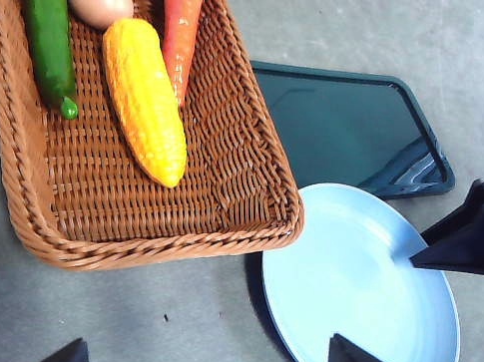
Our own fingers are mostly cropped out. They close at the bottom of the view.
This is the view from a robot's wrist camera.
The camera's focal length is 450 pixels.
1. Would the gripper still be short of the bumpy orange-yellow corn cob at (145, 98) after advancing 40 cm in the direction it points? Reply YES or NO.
NO.
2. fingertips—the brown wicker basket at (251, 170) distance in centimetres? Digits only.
24.5
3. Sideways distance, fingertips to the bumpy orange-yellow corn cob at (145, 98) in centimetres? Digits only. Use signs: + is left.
4.7
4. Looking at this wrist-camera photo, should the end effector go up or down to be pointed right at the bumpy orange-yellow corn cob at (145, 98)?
up
